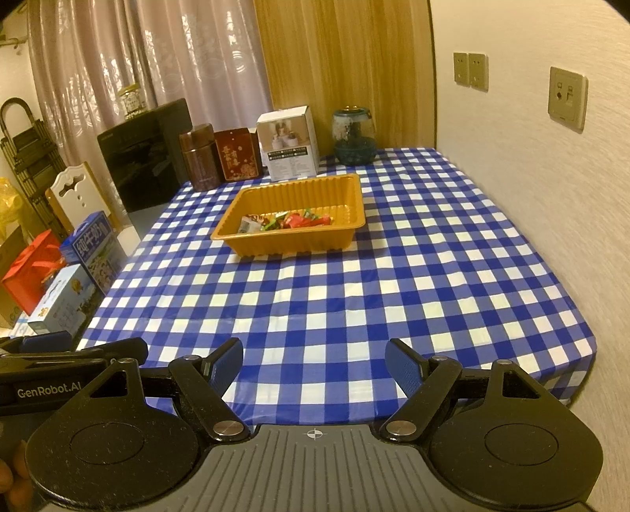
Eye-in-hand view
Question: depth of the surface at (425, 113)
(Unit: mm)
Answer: I'd say 800 mm.

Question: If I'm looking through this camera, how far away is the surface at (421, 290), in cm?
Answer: It's about 42.4 cm away.

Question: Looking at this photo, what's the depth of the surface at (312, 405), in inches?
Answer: I'd estimate 12.3 in.

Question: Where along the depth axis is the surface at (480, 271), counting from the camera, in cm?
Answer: Somewhere near 43.1 cm.

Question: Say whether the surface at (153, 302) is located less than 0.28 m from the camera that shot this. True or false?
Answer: false

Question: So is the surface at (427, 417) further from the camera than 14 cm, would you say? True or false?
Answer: false

